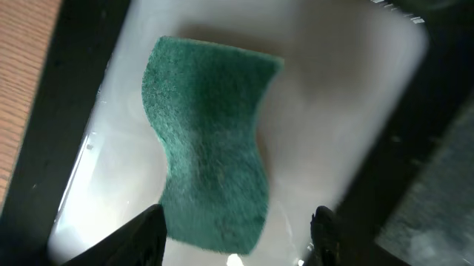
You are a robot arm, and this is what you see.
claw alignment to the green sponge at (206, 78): Left by 16 millimeters / up by 44 millimeters.
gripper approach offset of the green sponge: 49 millimeters.
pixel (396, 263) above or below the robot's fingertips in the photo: Below.
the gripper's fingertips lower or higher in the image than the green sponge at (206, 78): Lower.
